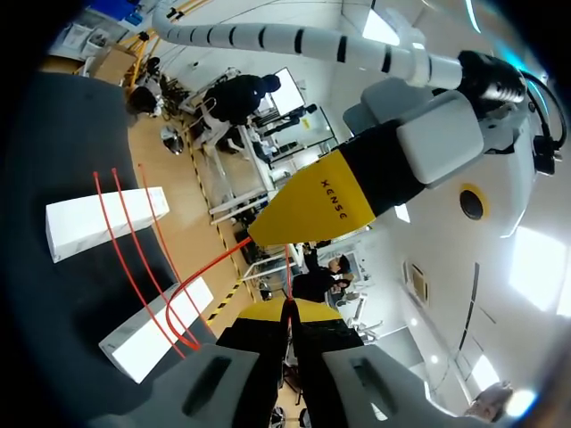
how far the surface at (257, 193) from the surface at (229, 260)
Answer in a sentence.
From the surface at (257, 193) to the surface at (229, 260) it is 0.83 meters.

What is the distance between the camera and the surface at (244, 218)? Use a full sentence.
The camera's distance to the surface at (244, 218) comes out to 2.74 meters.

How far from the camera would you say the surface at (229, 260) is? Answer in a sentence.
Relative to the camera, the surface at (229, 260) sits at a depth of 2.01 meters.

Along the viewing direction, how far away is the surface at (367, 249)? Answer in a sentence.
The distance between the lens and the surface at (367, 249) is 4.57 meters.

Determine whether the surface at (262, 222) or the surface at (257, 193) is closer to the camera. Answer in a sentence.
Of the surface at (262, 222) and the surface at (257, 193), the camera is closer to the surface at (262, 222).

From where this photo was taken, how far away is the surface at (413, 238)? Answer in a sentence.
Looking through the camera, the surface at (413, 238) is about 3.04 meters away.

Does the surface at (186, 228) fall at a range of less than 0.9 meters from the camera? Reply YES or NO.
NO.

